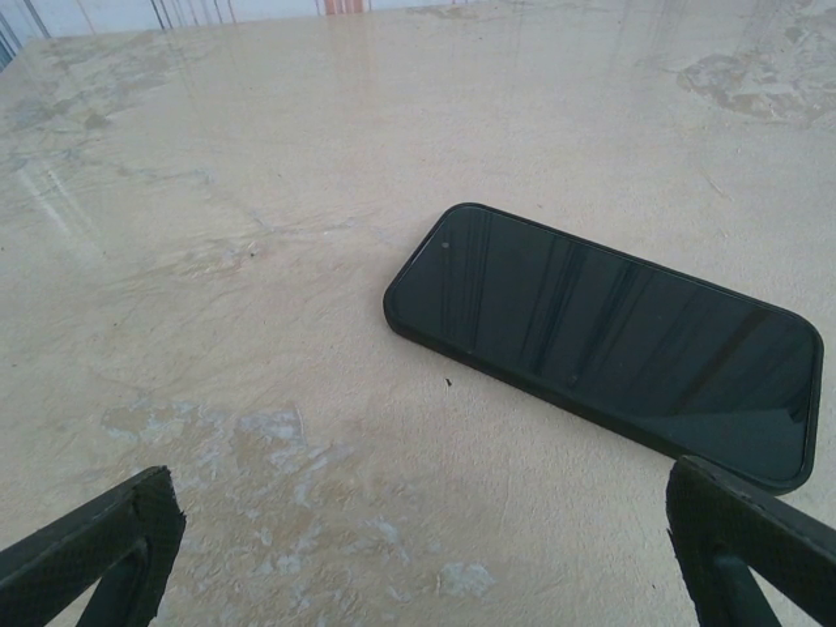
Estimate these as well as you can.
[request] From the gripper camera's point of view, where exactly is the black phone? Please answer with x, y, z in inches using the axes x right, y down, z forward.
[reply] (3.8, 0.8, 7.0)
